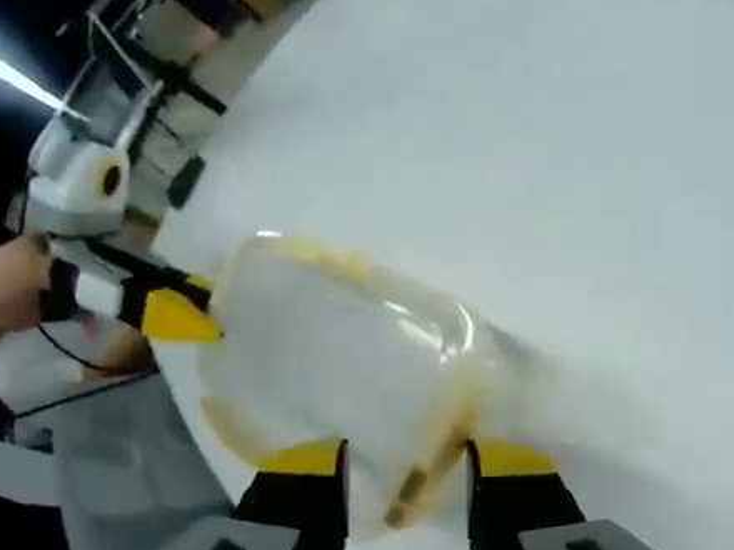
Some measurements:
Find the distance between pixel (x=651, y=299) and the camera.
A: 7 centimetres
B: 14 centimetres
B
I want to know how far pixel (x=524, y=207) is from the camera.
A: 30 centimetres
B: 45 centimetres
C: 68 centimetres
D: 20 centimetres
D
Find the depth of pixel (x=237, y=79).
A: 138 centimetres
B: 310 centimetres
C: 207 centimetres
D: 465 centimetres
B
